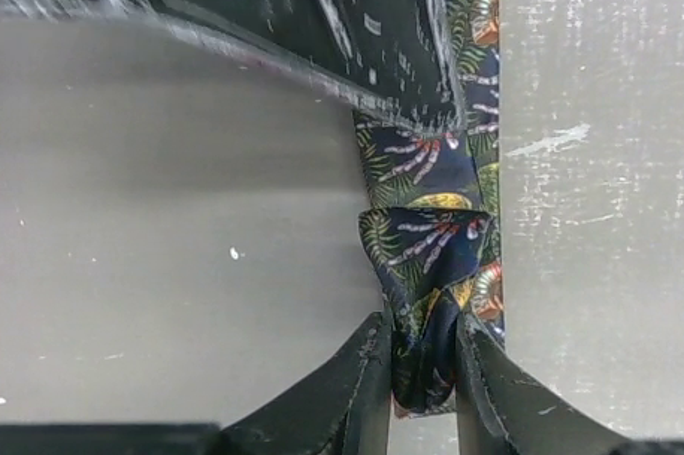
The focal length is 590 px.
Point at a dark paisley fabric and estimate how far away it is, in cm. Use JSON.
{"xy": [429, 226], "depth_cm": 15.2}
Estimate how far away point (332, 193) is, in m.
0.20
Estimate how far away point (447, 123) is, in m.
0.15
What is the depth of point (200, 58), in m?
0.20
